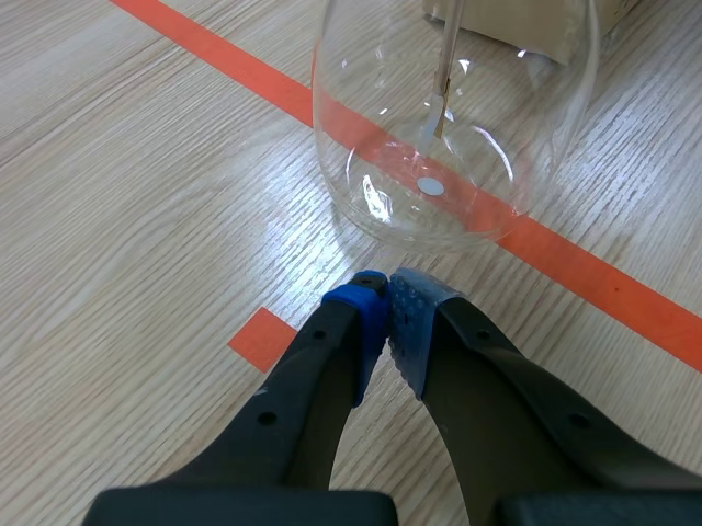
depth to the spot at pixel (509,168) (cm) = 19.5
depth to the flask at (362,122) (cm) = 21.4
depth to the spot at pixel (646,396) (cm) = 14.7
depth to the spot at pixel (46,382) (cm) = 16.4
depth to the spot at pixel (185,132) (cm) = 22.0
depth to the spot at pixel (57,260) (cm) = 18.9
